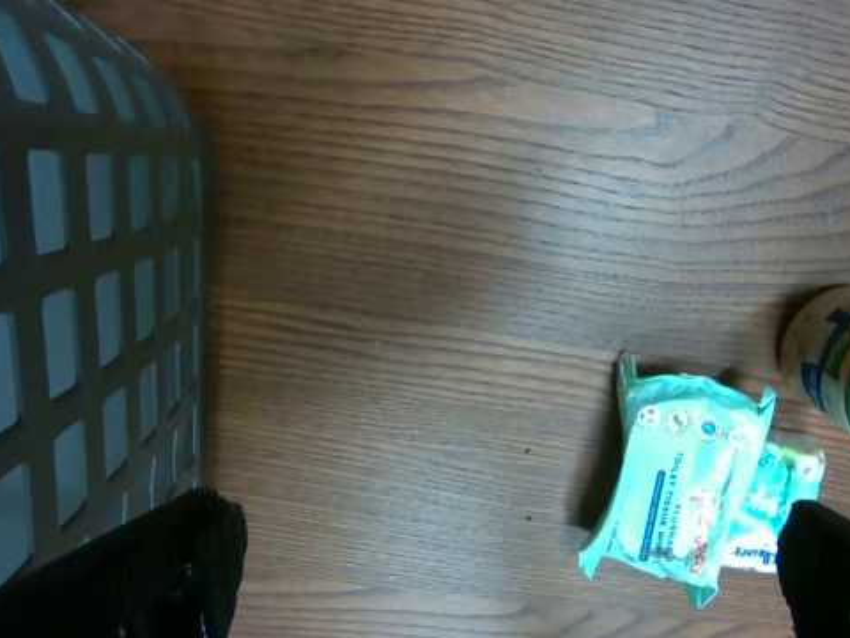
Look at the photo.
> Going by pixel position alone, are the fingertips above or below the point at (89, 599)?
above
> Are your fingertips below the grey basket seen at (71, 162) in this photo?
yes
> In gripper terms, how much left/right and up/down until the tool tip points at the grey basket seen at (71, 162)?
0.105 metres to the left; 0.046 metres up
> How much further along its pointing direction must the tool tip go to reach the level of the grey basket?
around 0.071 metres
